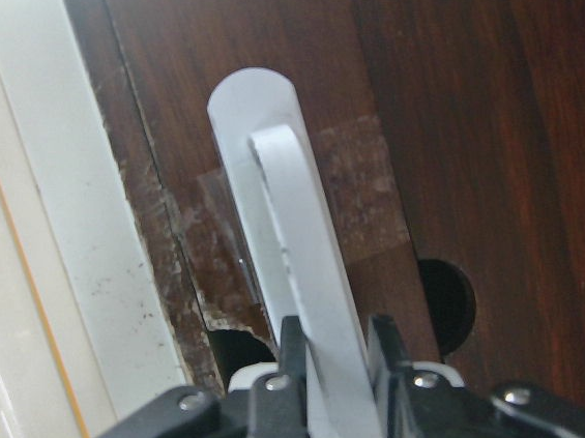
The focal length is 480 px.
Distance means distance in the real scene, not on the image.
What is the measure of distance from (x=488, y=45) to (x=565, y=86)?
36 mm

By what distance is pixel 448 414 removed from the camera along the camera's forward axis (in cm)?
9.2

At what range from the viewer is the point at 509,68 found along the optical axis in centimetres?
18.5

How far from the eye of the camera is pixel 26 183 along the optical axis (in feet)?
0.552

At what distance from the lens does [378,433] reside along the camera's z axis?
0.141m

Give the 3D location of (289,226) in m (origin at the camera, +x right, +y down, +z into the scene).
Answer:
(-0.001, 0.002, 0.136)

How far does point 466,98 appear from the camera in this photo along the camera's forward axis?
0.184 metres

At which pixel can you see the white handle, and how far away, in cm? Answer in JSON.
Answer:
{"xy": [285, 207], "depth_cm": 13.6}

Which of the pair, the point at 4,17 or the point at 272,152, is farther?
the point at 4,17

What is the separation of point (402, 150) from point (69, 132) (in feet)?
0.390

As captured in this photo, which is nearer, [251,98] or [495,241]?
[251,98]

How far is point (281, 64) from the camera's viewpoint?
16.5cm

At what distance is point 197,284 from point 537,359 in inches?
5.49

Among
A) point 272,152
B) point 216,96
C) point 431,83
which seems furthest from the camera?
point 431,83

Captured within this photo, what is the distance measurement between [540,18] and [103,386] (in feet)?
0.706

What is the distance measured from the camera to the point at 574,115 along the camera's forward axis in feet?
0.620

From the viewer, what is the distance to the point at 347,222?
0.563ft

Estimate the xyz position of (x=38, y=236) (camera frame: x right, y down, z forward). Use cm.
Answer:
(-8.8, 0.6, 17.0)
